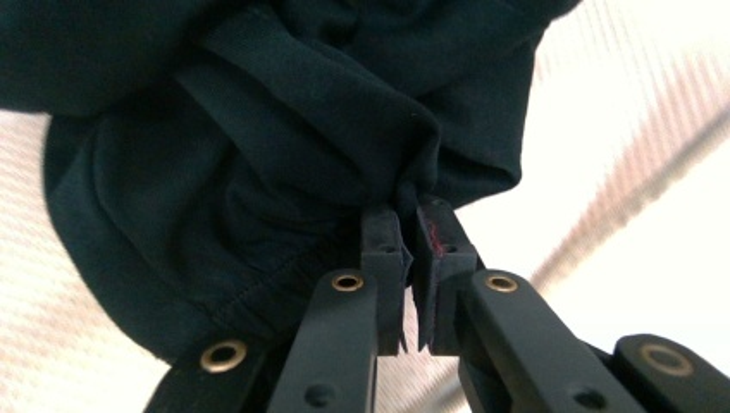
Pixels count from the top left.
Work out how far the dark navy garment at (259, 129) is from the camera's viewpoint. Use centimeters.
About 9.3 centimeters.

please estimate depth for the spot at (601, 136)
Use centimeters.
About 14.9 centimeters.

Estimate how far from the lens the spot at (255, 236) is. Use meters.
About 0.098 meters.

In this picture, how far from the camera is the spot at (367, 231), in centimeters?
About 8.6 centimeters.

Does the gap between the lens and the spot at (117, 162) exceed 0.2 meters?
No.

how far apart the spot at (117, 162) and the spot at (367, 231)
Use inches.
About 2.7 inches.

